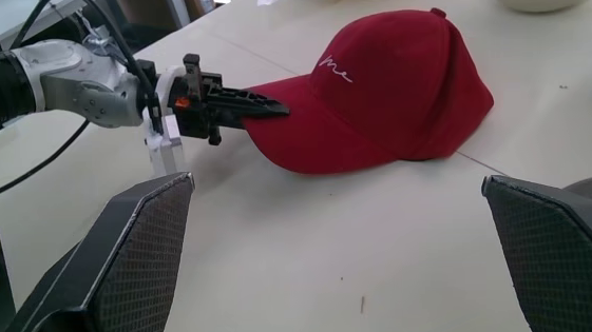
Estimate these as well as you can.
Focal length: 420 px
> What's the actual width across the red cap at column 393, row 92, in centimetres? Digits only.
12.7
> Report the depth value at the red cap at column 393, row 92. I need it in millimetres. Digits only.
371
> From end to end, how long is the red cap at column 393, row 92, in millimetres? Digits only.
206
